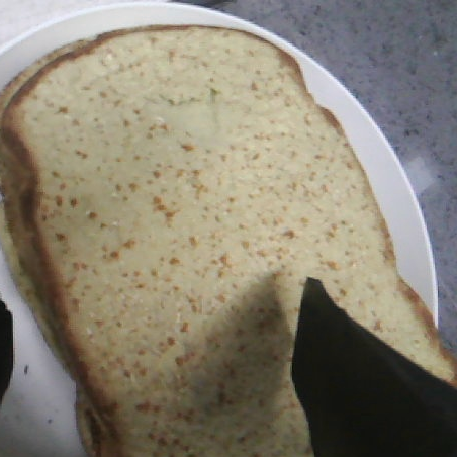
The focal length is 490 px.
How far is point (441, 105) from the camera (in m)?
0.236
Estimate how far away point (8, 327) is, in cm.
11.1
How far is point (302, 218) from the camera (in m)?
0.141
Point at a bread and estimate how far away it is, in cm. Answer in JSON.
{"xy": [172, 172], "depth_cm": 12.9}
